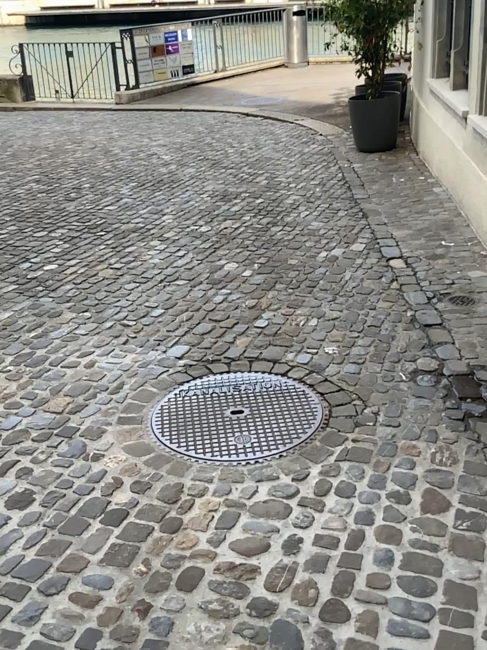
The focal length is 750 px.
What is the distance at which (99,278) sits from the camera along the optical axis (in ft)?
15.0

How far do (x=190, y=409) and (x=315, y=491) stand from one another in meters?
0.74

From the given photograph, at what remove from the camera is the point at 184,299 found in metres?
4.19

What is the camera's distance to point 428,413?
296 centimetres

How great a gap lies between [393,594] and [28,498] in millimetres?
1240

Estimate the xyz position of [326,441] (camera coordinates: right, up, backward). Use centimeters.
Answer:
(31, -44, -282)

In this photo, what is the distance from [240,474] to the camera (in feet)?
8.71

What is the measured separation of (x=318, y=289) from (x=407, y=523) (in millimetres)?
2094

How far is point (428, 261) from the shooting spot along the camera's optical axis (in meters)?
4.63

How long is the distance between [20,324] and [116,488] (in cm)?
167

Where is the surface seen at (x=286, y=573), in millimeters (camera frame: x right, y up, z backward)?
(124, -707, -2168)

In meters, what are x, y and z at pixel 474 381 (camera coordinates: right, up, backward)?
(0.98, -0.24, -3.18)

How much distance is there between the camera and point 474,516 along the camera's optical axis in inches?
93.1

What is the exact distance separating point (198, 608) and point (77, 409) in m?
1.27

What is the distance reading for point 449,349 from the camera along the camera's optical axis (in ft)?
11.4

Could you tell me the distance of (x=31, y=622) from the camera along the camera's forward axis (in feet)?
6.65

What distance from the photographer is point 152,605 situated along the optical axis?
2070 millimetres
